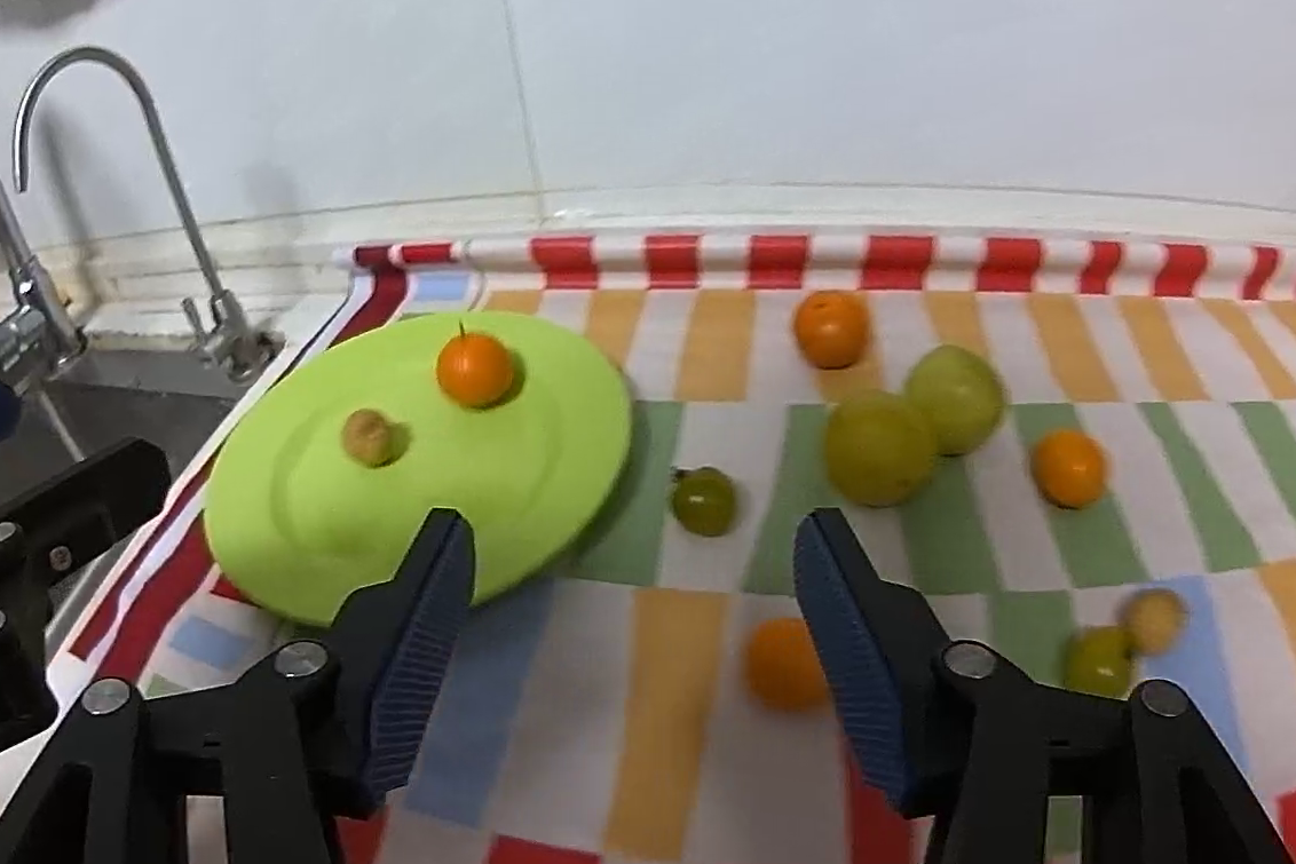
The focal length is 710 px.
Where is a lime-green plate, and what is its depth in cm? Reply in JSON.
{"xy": [305, 528], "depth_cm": 30.2}
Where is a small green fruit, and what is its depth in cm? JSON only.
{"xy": [701, 500], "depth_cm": 27.7}
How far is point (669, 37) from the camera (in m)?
0.384
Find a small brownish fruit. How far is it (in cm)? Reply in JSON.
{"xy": [372, 435], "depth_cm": 32.7}
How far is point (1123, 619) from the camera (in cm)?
21.2
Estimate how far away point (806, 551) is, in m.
0.112
